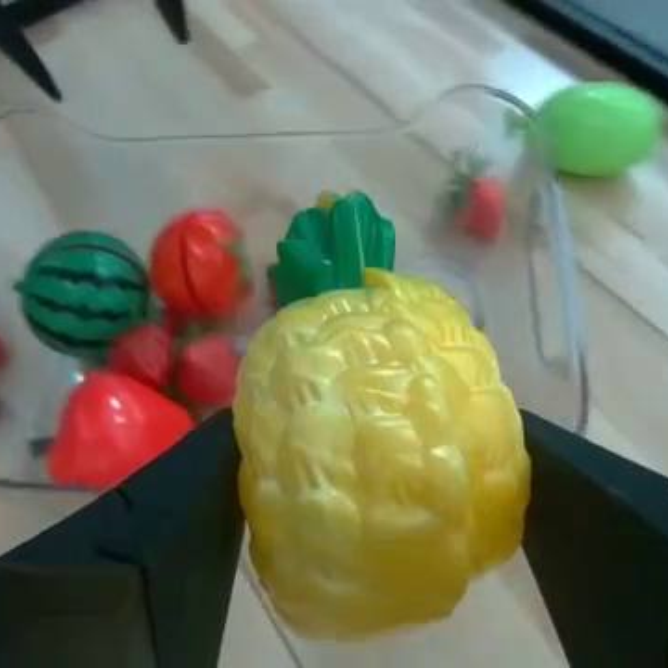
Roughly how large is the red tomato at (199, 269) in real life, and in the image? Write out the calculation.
Physical span ~ 5.4 cm
Edges: (199, 210), (199, 320)
Span in the image = 320 - 210 = 110 px
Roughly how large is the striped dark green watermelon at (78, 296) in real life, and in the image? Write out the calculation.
Physical span ~ 6.0 cm
Edges: (36, 335), (130, 248)
Span in the image = sqrt((130 - 36)**2 + (335 - 248)**2) = 128 px
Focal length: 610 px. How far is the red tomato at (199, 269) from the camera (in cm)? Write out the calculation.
Depth = focal length * physical span / span in the image = 610 * 5.4 / 110 = 29.9 cm
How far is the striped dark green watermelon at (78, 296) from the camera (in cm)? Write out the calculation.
Depth = focal length * physical span / span in the image = 610 * 6.0 / 128 = 28.6 cm
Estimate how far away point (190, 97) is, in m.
0.43
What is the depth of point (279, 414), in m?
0.08
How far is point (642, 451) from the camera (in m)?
0.27
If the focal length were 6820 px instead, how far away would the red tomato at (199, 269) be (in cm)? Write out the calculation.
Depth = focal length * physical span / span in the image = 6820 * 5.4 / 110 = 334.8 cm
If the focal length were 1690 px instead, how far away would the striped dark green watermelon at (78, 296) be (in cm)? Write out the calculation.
Depth = focal length * physical span / span in the image = 1690 * 6.0 / 128 = 79.2 cm
